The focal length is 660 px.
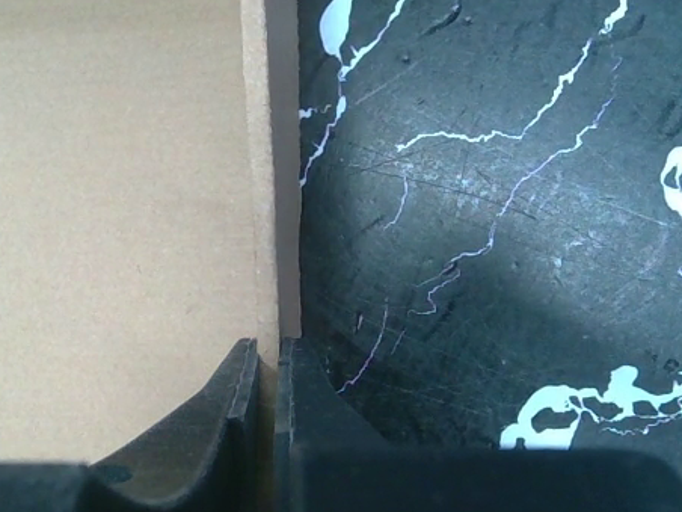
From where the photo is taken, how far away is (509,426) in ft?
0.583

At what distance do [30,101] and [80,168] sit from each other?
0.086ft

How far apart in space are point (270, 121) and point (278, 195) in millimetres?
16

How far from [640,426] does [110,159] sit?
0.542 ft

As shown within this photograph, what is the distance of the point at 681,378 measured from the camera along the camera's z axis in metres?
0.169

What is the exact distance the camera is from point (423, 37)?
181 mm

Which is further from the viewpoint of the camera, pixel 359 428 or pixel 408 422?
pixel 408 422

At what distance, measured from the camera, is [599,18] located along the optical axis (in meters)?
0.172

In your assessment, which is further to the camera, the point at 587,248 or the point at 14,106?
the point at 14,106

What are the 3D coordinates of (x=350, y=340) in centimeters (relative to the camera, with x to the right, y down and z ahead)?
(0.2, 2.4, 18.6)

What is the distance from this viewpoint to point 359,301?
185 millimetres

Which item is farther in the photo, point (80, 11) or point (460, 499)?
point (80, 11)

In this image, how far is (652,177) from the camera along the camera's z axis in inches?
6.70

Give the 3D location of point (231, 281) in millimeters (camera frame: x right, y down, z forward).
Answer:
(-32, 8, 190)

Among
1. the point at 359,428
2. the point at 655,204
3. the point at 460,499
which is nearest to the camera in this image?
the point at 460,499

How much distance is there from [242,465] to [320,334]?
0.278 feet

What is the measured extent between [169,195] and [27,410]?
0.081 metres

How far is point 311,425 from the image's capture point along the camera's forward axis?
0.091m

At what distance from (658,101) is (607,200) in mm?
27

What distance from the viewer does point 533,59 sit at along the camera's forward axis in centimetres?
17.6

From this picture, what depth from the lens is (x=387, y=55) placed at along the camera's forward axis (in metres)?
0.183

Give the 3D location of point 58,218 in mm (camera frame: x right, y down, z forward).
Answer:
(-87, -12, 196)

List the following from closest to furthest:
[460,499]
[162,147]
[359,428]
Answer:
[460,499] → [359,428] → [162,147]
